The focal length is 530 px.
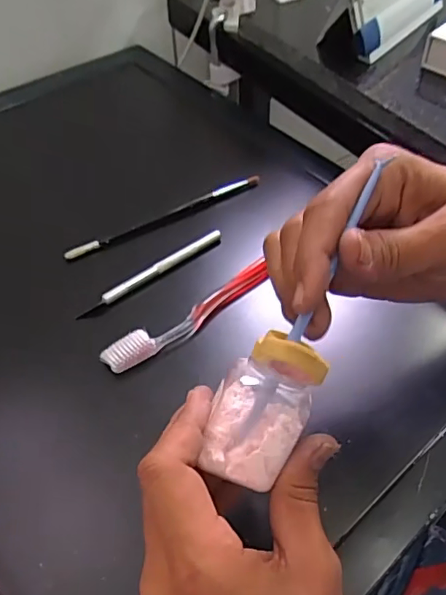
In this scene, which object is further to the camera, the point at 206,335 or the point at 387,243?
the point at 206,335

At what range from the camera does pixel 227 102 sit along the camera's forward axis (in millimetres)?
637

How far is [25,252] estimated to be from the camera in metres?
0.584

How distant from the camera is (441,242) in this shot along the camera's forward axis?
0.827 ft

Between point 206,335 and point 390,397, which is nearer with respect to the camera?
point 206,335

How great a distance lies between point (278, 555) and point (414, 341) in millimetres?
315

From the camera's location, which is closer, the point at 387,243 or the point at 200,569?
the point at 200,569

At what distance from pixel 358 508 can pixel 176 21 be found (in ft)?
1.896

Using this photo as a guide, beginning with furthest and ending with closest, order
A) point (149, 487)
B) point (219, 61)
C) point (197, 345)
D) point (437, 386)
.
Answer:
point (219, 61) → point (437, 386) → point (197, 345) → point (149, 487)

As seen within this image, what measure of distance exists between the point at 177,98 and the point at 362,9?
21.3 cm

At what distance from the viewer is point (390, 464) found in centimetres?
51.7

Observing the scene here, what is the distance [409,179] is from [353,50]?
1.017ft

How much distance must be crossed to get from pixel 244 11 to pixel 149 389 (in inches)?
16.87

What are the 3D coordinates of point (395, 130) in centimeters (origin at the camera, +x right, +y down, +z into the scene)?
(14.9, -13.7, 47.3)

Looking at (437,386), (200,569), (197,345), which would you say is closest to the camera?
(200,569)

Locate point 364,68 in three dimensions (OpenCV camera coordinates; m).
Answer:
(0.135, -0.206, 0.530)

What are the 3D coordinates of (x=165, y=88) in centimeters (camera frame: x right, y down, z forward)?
(-5.8, -21.9, 64.7)

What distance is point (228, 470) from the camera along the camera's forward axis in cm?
23.6

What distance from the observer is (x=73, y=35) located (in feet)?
2.219

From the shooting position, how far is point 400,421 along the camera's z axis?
511 mm

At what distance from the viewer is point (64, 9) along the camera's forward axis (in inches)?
26.16

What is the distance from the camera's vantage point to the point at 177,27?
0.685 meters

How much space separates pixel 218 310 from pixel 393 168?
193mm
